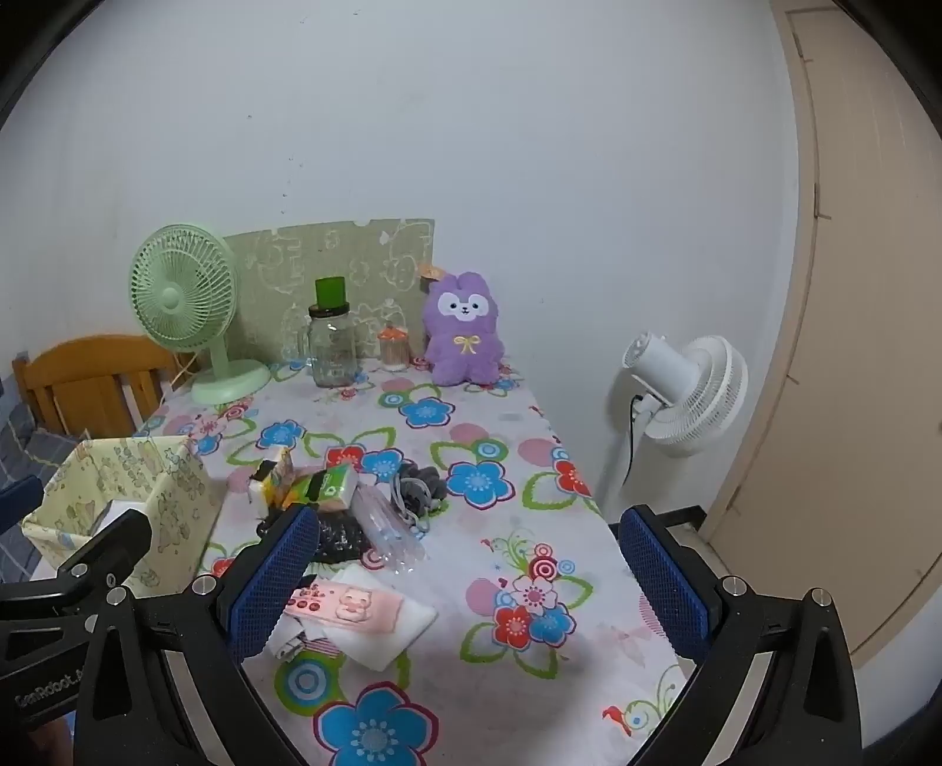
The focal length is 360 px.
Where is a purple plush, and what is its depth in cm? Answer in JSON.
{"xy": [465, 349], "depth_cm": 60.8}
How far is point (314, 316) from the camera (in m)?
0.55
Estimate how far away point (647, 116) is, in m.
0.54
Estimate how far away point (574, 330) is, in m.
0.78
